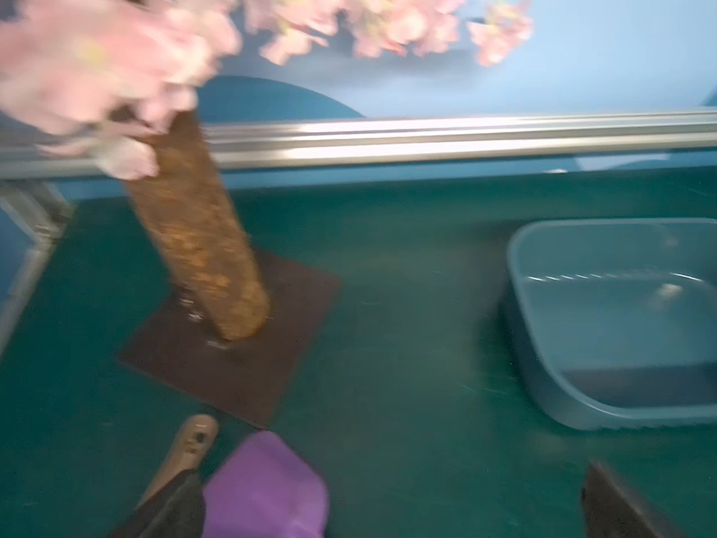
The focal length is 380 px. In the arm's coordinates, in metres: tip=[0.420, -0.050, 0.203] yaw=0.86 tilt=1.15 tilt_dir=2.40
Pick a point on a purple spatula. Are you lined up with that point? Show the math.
Purple spatula: pixel (267, 498)
Where the gripper would land if lowered vertically: (367, 537)
Offset right in the picture: about -0.064 m
Offset up in the picture: about 0.016 m
Picture right, in the arm's axes = (cos(yaw), sin(yaw)) = (cos(0.86), sin(0.86)) = (0.652, 0.758)
Picture up, in the arm's axes = (-sin(yaw), cos(yaw)) = (-0.758, 0.652)
Move = offset right * picture right + offset up * picture up = -0.064 * (0.652, 0.758) + 0.016 * (-0.758, 0.652) = (-0.054, -0.038) m
New position = tip + move = (0.420, -0.050) + (-0.054, -0.038) = (0.366, -0.088) m
Length of the move = sqrt((-0.054)^2 + (-0.038)^2) = 0.066 m
Lined up (within 0.02 m)? 0.066 >= 0.02, so no
